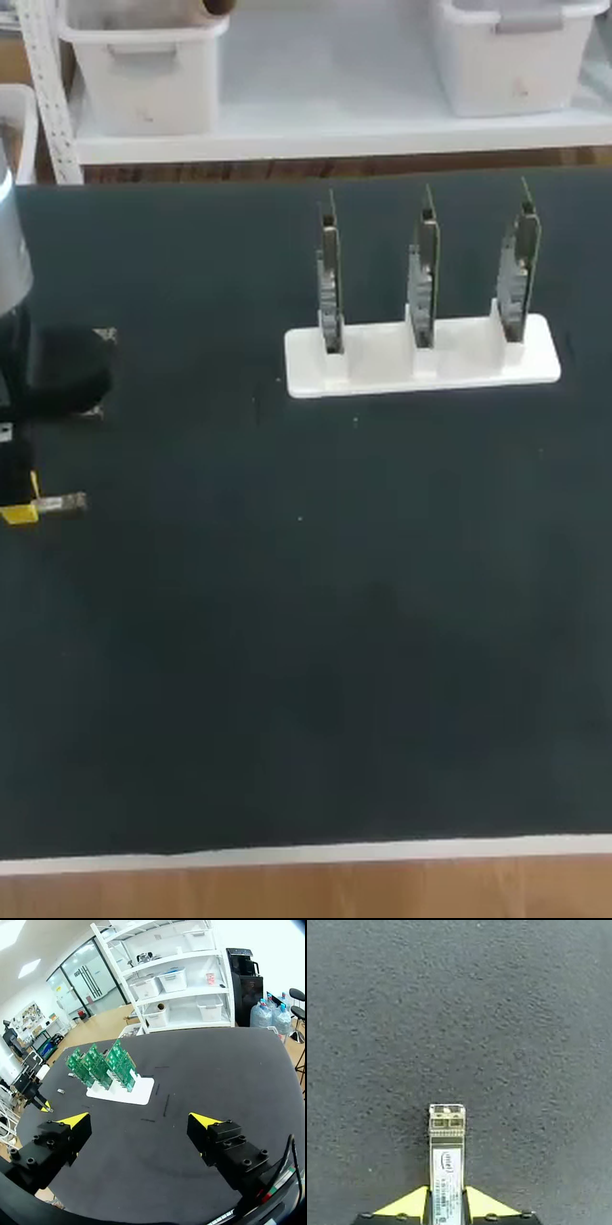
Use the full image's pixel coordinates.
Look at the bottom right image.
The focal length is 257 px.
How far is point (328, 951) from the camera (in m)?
0.104
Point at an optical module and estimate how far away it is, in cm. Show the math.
Position in the image: (447, 1146)
Edge pixels: (429, 1169), (463, 1169)
Span in pixels = 463 - 429 = 34 px
True span ≈ 1.4 cm
Depth = focal length · true span / span in pixels = 257 · 1.4 / 34 = 10.6 cm
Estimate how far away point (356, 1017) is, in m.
0.105
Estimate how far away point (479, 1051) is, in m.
0.110
